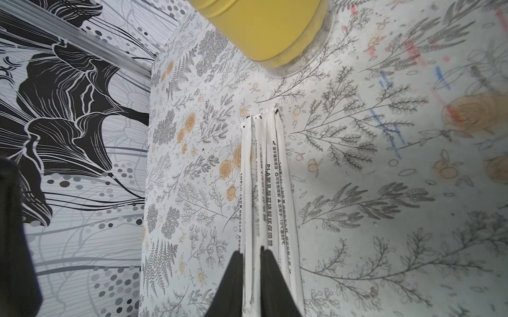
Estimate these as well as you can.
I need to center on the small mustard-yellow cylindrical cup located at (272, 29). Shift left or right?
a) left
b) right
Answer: b
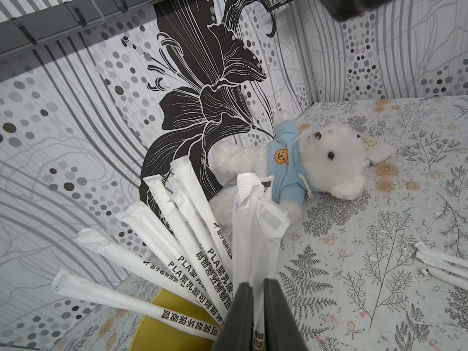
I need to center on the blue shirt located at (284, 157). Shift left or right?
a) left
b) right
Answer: b
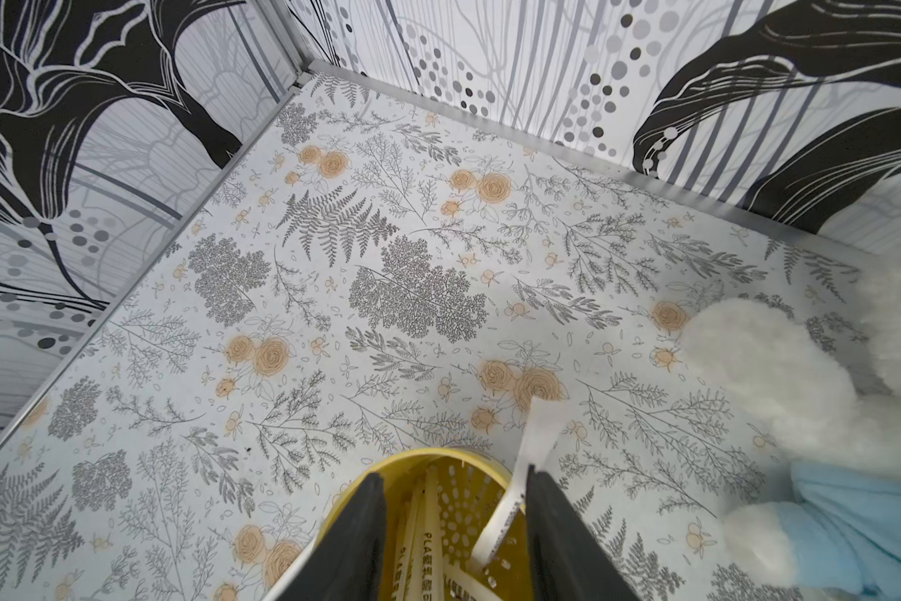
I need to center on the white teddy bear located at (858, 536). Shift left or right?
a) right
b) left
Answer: a
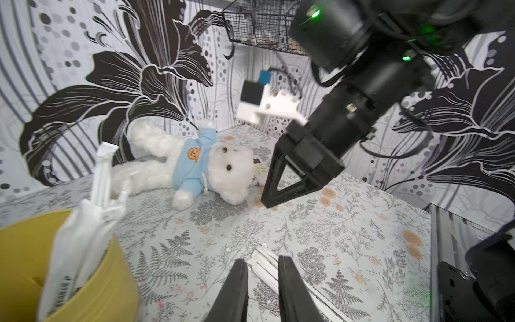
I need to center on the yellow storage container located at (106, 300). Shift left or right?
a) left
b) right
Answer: a
